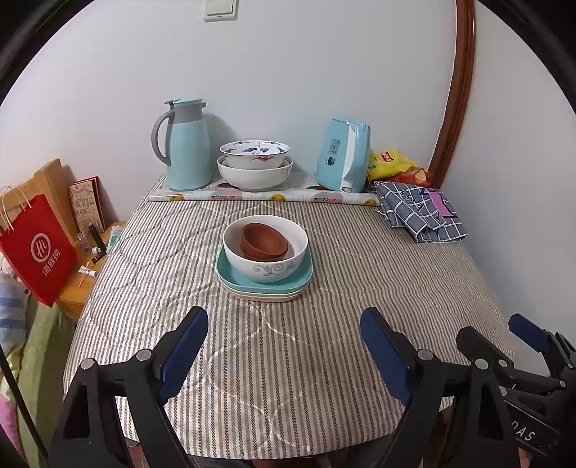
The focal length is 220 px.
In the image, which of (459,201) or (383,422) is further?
(459,201)

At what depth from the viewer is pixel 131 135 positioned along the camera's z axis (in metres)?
0.507

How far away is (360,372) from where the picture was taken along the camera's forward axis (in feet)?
0.827

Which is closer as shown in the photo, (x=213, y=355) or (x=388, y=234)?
(x=213, y=355)

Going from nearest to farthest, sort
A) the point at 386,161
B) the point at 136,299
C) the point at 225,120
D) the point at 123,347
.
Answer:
the point at 123,347
the point at 136,299
the point at 225,120
the point at 386,161

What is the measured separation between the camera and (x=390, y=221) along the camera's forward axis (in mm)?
499

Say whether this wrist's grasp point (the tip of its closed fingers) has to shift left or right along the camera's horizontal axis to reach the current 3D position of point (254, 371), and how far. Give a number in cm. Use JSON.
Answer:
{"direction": "left", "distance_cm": 3.8}

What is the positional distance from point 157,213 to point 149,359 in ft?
1.577

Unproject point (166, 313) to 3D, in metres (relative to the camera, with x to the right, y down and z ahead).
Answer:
(-0.176, 0.094, 0.287)

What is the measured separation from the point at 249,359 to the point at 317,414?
11.3 cm

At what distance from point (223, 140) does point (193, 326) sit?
2.060ft

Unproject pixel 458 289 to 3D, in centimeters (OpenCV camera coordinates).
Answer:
(38.1, 8.7, 37.1)

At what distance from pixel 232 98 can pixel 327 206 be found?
409mm

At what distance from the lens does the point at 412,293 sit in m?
0.360

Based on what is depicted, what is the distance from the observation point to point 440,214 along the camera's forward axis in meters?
0.507

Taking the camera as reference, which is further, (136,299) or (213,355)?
(136,299)

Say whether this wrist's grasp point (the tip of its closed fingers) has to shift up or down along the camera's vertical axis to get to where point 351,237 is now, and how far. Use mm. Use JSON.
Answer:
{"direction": "up", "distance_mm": 63}

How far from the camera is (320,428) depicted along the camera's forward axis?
0.197 m

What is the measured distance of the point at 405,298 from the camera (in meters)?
0.348

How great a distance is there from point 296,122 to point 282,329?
0.566 meters

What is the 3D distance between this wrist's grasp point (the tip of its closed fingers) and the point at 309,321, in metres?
0.192

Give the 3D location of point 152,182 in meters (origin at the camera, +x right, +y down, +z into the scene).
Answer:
(-0.446, -0.231, 0.629)

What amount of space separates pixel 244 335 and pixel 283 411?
11.4cm

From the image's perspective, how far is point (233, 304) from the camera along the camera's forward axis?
1.039 feet

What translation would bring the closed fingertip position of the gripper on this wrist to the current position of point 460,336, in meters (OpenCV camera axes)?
(0.123, 0.025, -0.021)

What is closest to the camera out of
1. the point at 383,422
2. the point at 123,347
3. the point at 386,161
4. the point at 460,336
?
the point at 460,336

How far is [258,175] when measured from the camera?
47.5 cm
